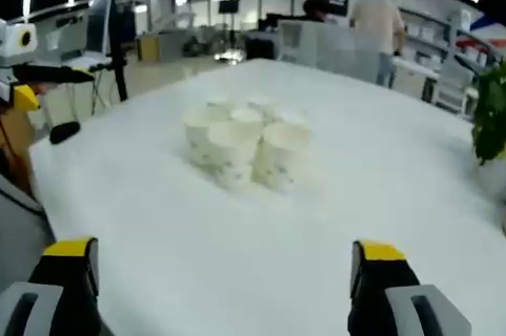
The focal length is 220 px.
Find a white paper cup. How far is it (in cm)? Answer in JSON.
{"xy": [234, 141], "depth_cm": 29.4}
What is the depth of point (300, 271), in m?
0.205
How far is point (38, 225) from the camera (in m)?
0.235
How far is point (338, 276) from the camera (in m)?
0.191
